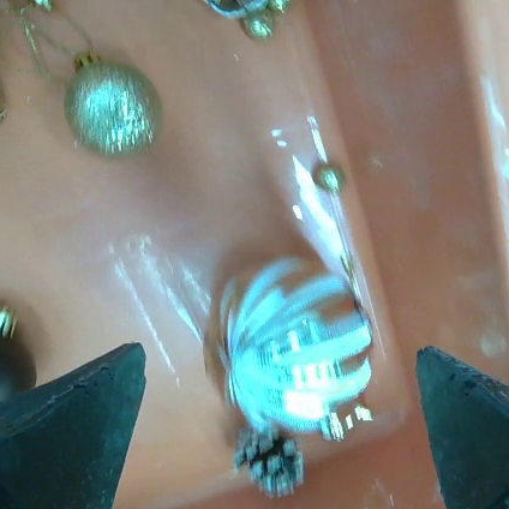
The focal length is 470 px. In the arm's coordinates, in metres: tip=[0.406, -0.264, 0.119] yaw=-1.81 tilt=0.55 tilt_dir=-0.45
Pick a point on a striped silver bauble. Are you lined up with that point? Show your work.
Striped silver bauble: pixel (295, 349)
Where the gripper would land: (268, 319)
Offset right in the image ≈ 0.010 m
Offset up in the image ≈ -0.010 m
Image right, in the arm's axes = (cos(yaw), sin(yaw)) = (cos(-1.81), sin(-1.81)) = (-0.237, -0.972)
Image up, in the arm's axes = (-sin(yaw), cos(yaw)) = (0.972, -0.237)
Move = offset right × image right + offset up × image up = 0.010 × (-0.237, -0.972) + (-0.010) × (0.972, -0.237) = (-0.012, -0.007) m
Goal = tip + move = (0.406, -0.264) + (-0.012, -0.007) = (0.394, -0.271) m
Length of the move = √((-0.012)² + (-0.007)²) = 0.014 m
Lined up (within 0.02 m)? 0.014 < 0.02, so yes
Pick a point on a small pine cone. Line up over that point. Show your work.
Small pine cone: pixel (270, 462)
Where the gripper would land: (268, 319)
Offset right in the image ≈ 0.005 m
Offset up in the image ≈ -0.098 m
Image right, in the arm's axes = (cos(yaw), sin(yaw)) = (cos(-1.81), sin(-1.81)) = (-0.237, -0.972)
Image up, in the arm's axes = (-sin(yaw), cos(yaw)) = (0.972, -0.237)
Move = offset right × image right + offset up × image up = 0.005 × (-0.237, -0.972) + (-0.098) × (0.972, -0.237) = (-0.096, 0.018) m
Goal = tip + move = (0.406, -0.264) + (-0.096, 0.018) = (0.310, -0.246) m
Length of the move = √((-0.096)² + 0.018²) = 0.098 m
Lined up to begin with (within 0.02 m)? 0.098 ≥ 0.02, so no
